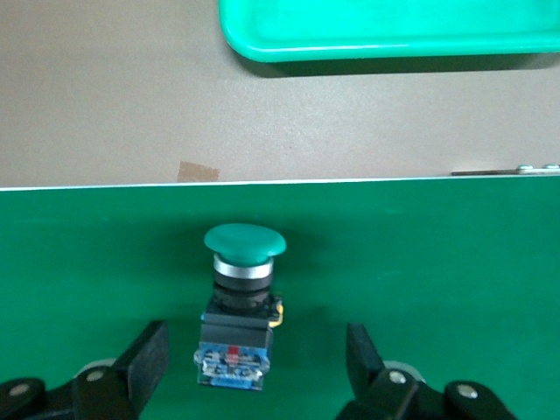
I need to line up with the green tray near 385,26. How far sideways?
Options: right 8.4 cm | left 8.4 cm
right 8.4 cm
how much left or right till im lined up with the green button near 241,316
left 0.8 cm
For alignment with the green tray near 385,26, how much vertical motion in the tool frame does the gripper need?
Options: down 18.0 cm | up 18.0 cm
up 18.0 cm
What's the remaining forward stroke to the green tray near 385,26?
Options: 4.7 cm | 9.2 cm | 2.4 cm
9.2 cm
